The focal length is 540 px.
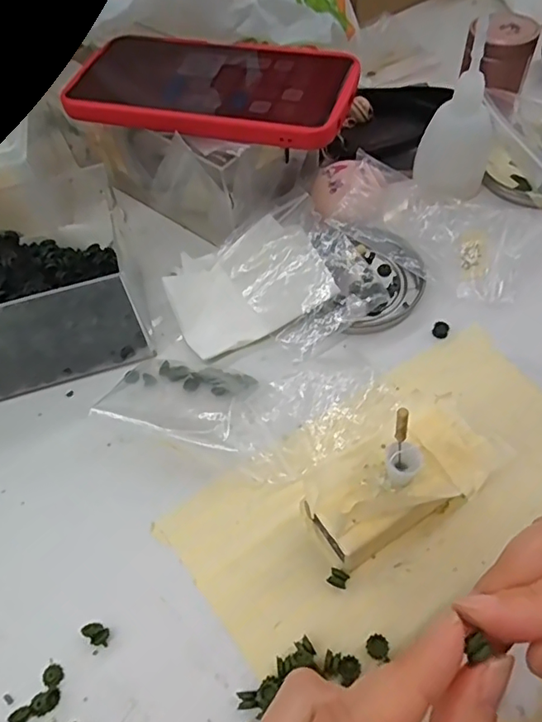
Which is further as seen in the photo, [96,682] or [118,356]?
[118,356]

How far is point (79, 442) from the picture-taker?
0.286 metres

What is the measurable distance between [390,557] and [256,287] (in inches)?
6.06

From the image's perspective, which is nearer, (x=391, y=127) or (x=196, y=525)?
(x=196, y=525)

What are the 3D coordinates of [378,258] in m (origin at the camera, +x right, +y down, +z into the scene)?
(0.067, -0.064, 0.335)

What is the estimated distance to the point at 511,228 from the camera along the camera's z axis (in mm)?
332

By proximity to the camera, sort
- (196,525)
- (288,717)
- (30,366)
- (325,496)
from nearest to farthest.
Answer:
(288,717)
(325,496)
(196,525)
(30,366)

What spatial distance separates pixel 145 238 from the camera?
37.1 centimetres

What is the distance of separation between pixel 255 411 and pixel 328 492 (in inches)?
3.01

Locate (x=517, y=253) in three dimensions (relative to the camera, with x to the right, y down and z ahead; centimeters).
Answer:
(14.6, -6.4, 31.9)

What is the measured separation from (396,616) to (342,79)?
27.8cm

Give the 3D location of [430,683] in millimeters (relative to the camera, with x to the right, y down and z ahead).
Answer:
(41, 83, 138)

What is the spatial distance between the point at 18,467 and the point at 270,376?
140mm

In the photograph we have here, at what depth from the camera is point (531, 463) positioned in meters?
0.260

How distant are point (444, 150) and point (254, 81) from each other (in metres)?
0.124

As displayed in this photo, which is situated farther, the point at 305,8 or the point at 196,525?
the point at 305,8

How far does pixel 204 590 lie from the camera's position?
0.240 meters

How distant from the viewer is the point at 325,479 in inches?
8.66

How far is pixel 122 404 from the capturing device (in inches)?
11.58

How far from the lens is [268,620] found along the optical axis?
23.3 centimetres

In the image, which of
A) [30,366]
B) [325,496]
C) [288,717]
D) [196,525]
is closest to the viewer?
[288,717]

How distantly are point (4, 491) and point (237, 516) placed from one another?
121 millimetres

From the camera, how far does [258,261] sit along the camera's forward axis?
309 millimetres
